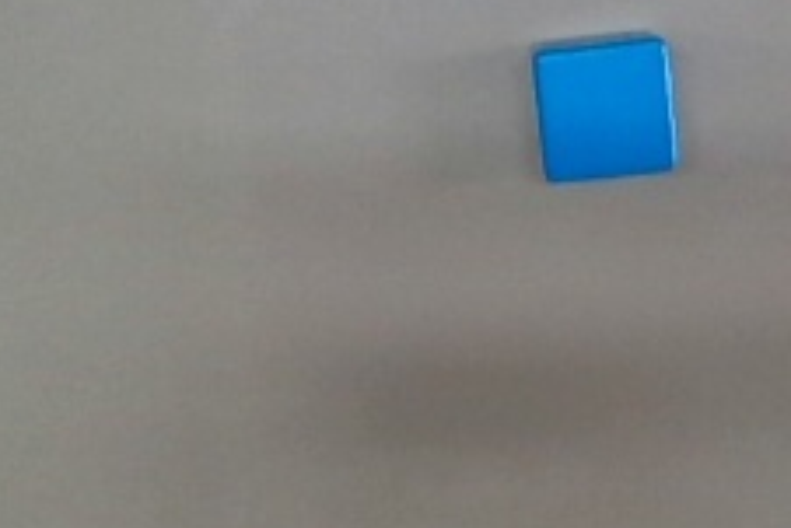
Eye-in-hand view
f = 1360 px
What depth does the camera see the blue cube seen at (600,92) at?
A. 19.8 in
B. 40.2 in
A
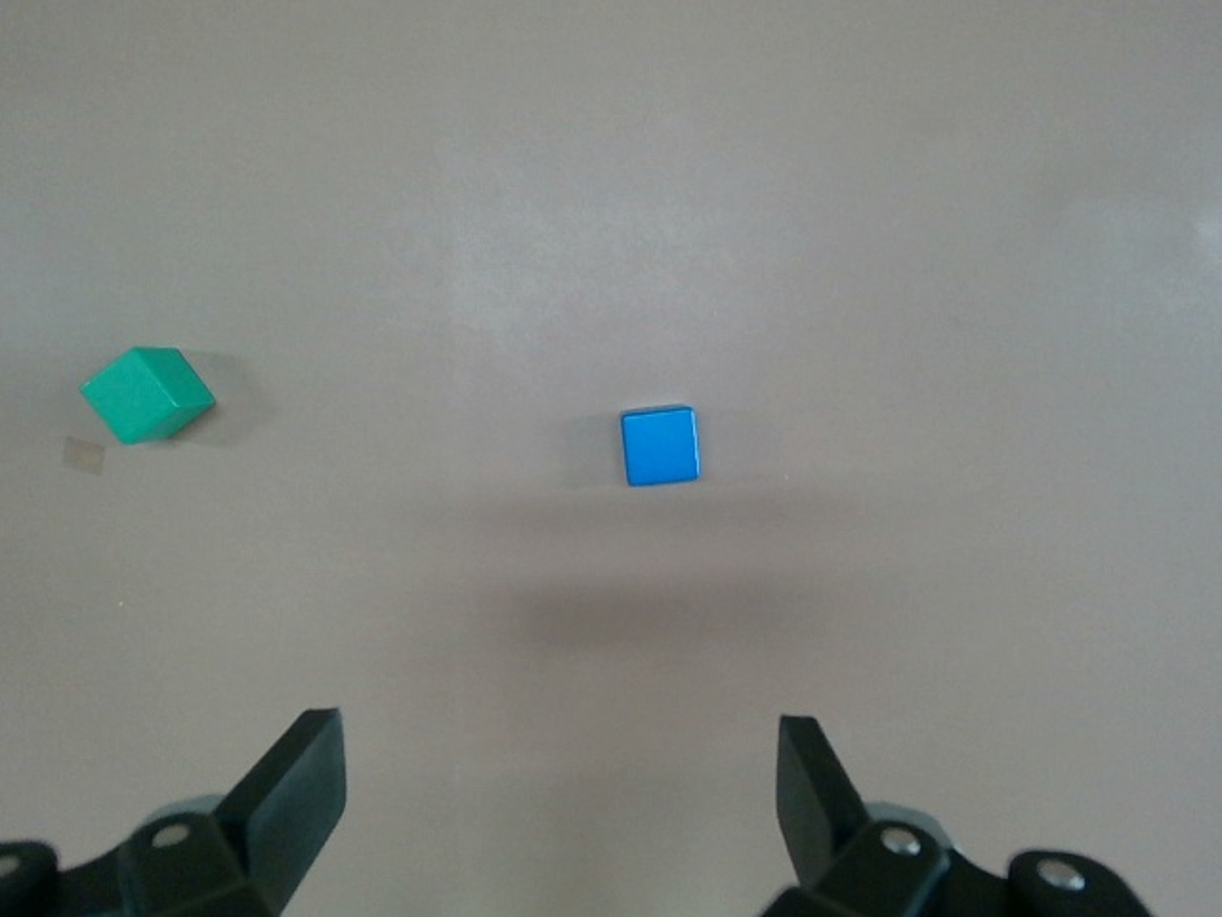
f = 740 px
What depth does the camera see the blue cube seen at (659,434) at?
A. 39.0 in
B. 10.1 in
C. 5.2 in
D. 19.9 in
D
